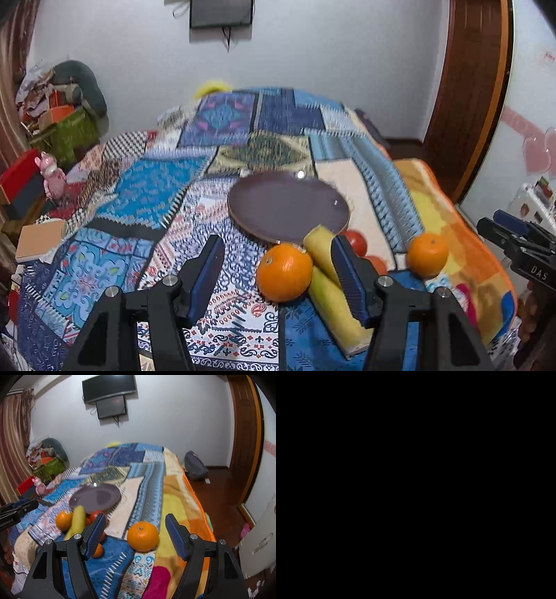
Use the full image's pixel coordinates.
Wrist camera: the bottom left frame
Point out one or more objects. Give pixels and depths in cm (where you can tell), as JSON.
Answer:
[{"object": "tomato", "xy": [94, 515]}, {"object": "orange-yellow fleece", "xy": [177, 506], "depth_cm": 28.6}]

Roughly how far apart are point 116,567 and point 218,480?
1.860 metres

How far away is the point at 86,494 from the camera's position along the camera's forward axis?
400 millimetres

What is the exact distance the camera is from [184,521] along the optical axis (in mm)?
244

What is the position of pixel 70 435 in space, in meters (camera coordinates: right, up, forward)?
(-1.016, 0.851, 1.311)

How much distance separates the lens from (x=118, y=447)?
753mm

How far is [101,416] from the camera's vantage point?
44.50 inches

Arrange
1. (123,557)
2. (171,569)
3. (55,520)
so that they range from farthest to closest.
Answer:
(55,520) → (123,557) → (171,569)

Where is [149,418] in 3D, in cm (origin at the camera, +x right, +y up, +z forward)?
(20.1, 96.3, 121.4)

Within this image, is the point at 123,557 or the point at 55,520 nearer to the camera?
the point at 123,557

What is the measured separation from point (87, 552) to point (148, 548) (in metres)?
0.162

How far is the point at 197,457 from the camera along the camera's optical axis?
1363 mm

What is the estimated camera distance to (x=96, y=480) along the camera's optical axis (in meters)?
0.496

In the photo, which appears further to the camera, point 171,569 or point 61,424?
point 61,424

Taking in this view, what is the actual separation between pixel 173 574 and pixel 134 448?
0.726 meters

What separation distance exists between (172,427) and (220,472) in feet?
4.016

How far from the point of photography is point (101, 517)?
0.346 ft

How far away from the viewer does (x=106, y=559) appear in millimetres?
187
